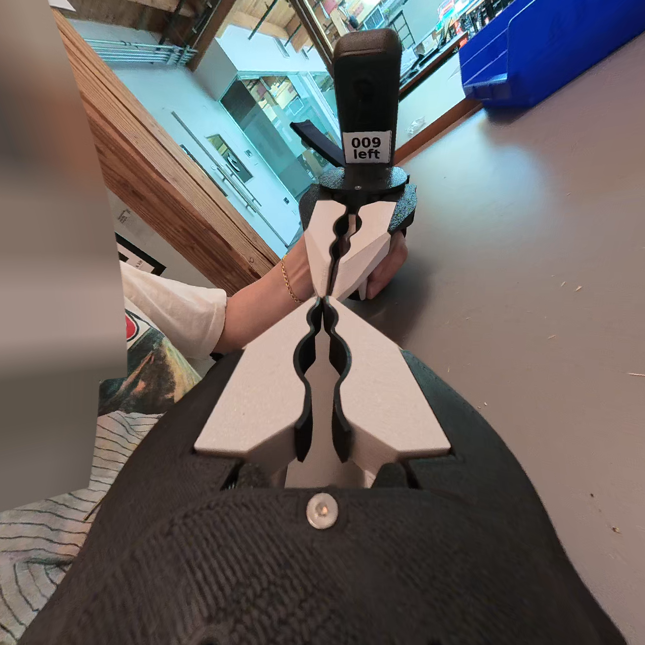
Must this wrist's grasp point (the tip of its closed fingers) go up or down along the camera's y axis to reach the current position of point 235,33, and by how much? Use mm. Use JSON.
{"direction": "up", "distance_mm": 4715}

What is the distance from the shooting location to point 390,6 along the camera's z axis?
14.513 ft

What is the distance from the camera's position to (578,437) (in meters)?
0.111

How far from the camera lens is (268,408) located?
74mm

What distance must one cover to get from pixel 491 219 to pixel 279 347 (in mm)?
253

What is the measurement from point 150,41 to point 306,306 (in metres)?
5.539

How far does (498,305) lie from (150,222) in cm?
93.3

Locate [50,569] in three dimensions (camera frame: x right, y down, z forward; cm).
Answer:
(-20.7, 18.8, 20.6)

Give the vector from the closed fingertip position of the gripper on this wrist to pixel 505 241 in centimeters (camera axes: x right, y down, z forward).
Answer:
(14.7, -5.1, 6.6)

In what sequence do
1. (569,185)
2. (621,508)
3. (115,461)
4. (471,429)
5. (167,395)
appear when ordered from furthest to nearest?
(167,395) → (115,461) → (569,185) → (621,508) → (471,429)

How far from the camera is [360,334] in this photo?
103 millimetres

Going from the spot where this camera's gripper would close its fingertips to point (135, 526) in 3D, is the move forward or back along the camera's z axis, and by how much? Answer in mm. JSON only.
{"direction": "back", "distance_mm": 102}

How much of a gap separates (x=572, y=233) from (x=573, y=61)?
12.78 inches

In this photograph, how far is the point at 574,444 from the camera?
110mm

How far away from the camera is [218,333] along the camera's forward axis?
1.386 feet

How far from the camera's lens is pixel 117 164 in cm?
70.6

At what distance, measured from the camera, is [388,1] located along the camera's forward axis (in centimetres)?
440.7

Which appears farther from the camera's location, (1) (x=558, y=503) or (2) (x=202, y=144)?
(2) (x=202, y=144)

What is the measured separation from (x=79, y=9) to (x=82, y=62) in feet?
12.456

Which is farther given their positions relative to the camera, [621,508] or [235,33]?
[235,33]

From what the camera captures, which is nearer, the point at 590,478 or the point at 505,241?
the point at 590,478

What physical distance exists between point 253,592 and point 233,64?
19.254ft

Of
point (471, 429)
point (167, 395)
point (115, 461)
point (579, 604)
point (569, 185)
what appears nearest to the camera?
point (579, 604)

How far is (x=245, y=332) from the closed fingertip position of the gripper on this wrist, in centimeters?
28.7

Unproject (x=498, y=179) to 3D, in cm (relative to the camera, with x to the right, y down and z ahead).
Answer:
(18.9, -15.3, 29.1)

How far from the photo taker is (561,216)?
199mm

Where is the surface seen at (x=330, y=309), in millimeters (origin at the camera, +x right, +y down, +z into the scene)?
(4, -6, 121)
